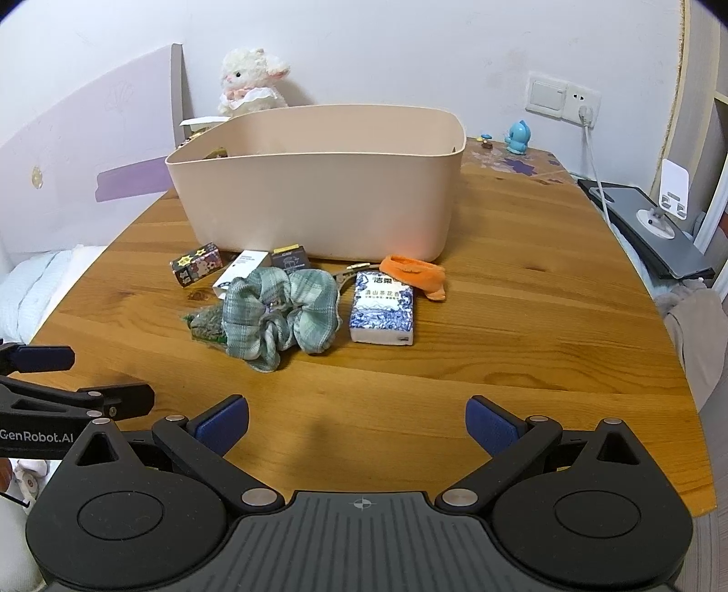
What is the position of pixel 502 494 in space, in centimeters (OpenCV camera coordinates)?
(2.9, 3.7, 6.0)

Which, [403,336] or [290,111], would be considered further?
[290,111]

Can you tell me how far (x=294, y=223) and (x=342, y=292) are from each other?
0.078 m

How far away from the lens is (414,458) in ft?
0.656

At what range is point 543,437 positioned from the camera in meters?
0.078

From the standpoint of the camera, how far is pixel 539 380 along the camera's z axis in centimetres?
23.5

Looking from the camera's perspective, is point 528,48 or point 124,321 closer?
point 124,321

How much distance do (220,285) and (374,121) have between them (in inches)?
11.31

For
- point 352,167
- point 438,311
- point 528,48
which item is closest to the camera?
point 352,167

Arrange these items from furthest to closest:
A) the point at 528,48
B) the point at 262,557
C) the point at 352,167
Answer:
the point at 528,48, the point at 352,167, the point at 262,557

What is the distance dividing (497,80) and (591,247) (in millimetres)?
449

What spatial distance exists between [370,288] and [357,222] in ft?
0.201

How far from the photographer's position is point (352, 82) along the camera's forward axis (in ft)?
1.979

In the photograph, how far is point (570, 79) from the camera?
0.491 meters

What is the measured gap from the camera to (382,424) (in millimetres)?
218

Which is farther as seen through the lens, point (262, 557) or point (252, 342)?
point (252, 342)

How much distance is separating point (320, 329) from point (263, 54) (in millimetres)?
636

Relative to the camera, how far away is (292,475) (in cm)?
19.3

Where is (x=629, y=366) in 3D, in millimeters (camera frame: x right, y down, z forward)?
(238, 42, 235)

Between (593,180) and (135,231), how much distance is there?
964mm

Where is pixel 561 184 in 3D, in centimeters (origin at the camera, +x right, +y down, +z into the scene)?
(34.8, -24.1, 49.6)

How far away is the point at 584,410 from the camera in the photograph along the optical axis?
0.697ft

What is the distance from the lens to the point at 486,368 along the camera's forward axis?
9.64 inches
